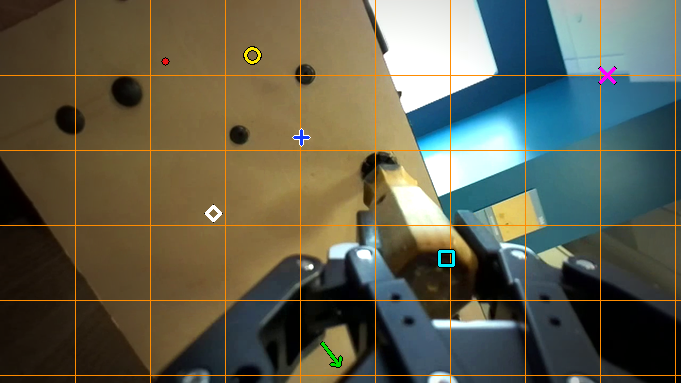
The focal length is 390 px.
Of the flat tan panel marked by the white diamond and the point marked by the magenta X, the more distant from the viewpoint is the point marked by the magenta X.
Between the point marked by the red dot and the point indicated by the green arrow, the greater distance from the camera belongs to the point indicated by the green arrow.
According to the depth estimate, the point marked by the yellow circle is 28.0 centimeters from the camera.
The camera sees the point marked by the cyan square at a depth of 13.0 centimeters.
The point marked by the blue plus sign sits 29.7 centimeters from the camera.
